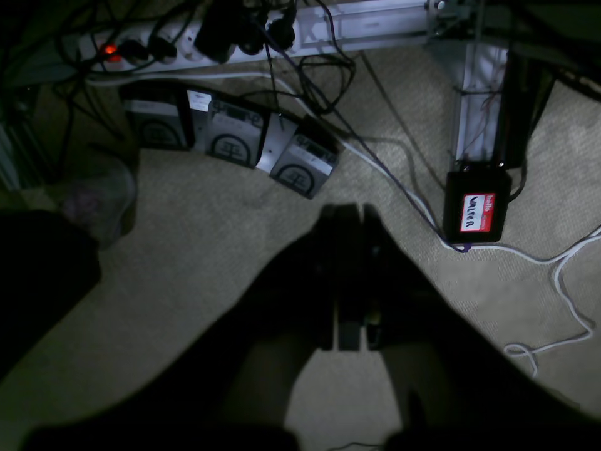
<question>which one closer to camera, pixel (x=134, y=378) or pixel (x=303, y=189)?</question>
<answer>pixel (x=303, y=189)</answer>
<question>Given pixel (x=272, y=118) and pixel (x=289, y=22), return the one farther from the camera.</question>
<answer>pixel (x=272, y=118)</answer>
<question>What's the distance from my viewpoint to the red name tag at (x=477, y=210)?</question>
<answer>50.9 cm</answer>
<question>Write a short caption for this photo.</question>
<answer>Cables and small black devices lie on a beige surface in a dimly lit scene.</answer>
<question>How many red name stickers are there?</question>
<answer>There is one red name sticker.</answer>
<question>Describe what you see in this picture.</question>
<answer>A dark gripper reaches over a beige surface where there are tangled black and white cables, a power strip with a glowing red light, a few dark boxes with pale symbols, and a black device with a red and white sticker.</answer>
